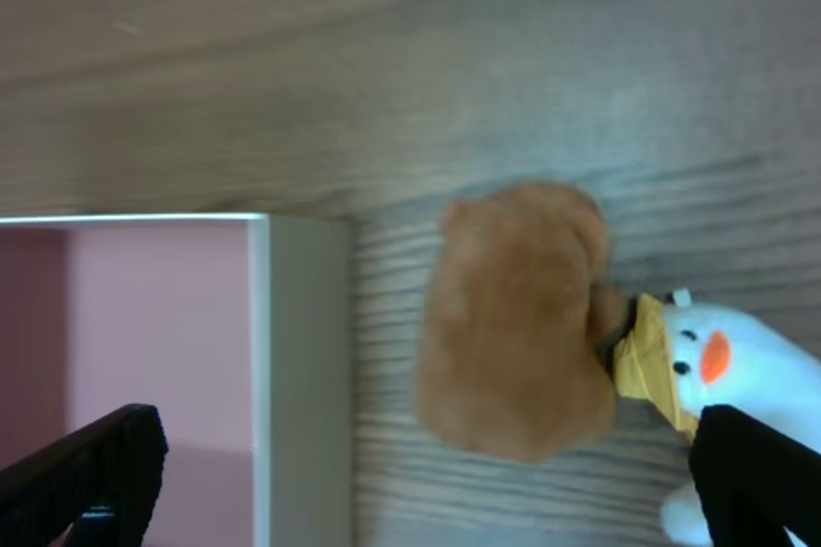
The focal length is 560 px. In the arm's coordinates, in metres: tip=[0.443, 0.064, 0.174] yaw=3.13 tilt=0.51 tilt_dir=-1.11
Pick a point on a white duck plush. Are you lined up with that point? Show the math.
White duck plush: pixel (770, 392)
Spot straight below the gripper: (495, 337)
Offset right in the image ≈ 0.097 m
Offset up in the image ≈ -0.019 m
Image right, in the arm's axes = (cos(yaw), sin(yaw)) = (cos(3.13), sin(3.13)) = (-1.000, 0.012)
Image up, in the arm's axes = (-sin(yaw), cos(yaw)) = (-0.012, -1.000)
Move = offset right × image right + offset up × image up = 0.097 × (-1.000, 0.012) + (-0.019) × (-0.012, -1.000) = (-0.097, 0.020) m
Goal = tip + move = (0.443, 0.064) + (-0.097, 0.020) = (0.346, 0.084) m
Distance to move = √((-0.097)² + 0.020²) = 0.099 m
Lined up (within 0.02 m)? 0.099 ≥ 0.02, so no
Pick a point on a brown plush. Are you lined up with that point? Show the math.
Brown plush: pixel (514, 340)
Spot straight below the gripper: (495, 337)
Offset right in the image ≈ 0.007 m
Offset up in the image ≈ -0.001 m
Image right, in the arm's axes = (cos(yaw), sin(yaw)) = (cos(3.13), sin(3.13)) = (-1.000, 0.012)
Image up, in the arm's axes = (-sin(yaw), cos(yaw)) = (-0.012, -1.000)
Move = offset right × image right + offset up × image up = 0.007 × (-1.000, 0.012) + (-0.001) × (-0.012, -1.000) = (-0.007, 0.001) m
Goal = tip + move = (0.443, 0.064) + (-0.007, 0.001) = (0.436, 0.065) m
Distance to move = √((-0.007)² + 0.001²) = 0.007 m
Lined up (within 0.02 m)? 0.007 < 0.02, so yes
